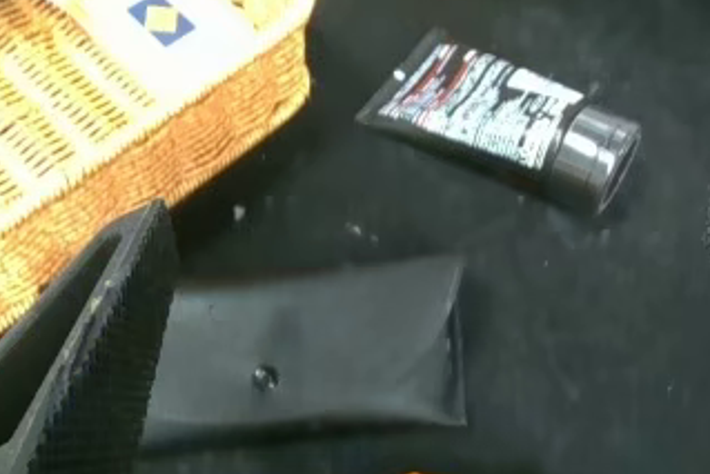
[request] Could a parallel gripper set to 30 mm close around the tube at [504, 119]? Answer yes or no.
[reply] No
[request] How much does the tube at [504, 119] measure along its longest side? Tell me briefly.
[reply] Roughly 130 mm at its longest.
[request] which of the case at [308, 357] and the tube at [504, 119] does the camera see from farther away
Tell me briefly.
[reply] My answer is the tube.
